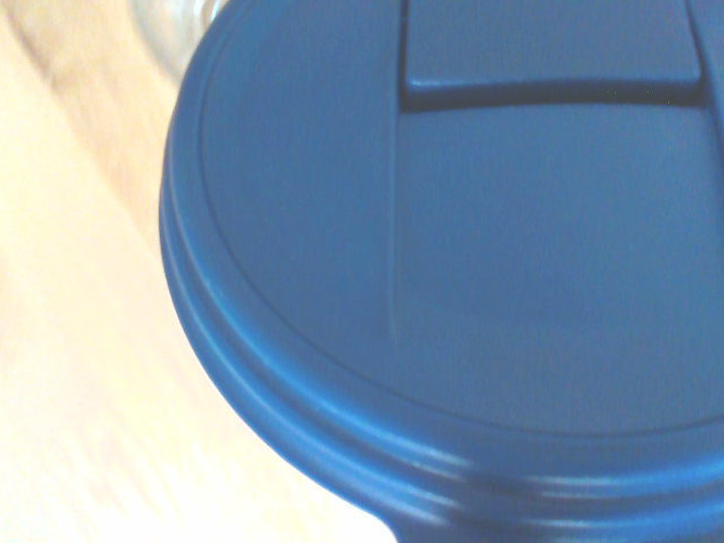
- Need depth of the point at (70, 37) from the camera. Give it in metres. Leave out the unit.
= 0.310
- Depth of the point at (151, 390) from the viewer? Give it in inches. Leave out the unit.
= 14.4
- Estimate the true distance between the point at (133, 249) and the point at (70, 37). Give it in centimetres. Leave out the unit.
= 10.0
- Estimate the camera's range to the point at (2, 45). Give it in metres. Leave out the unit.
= 0.306
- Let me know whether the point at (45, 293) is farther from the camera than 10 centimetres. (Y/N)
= Y
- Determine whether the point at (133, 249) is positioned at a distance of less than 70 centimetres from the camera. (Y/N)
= Y
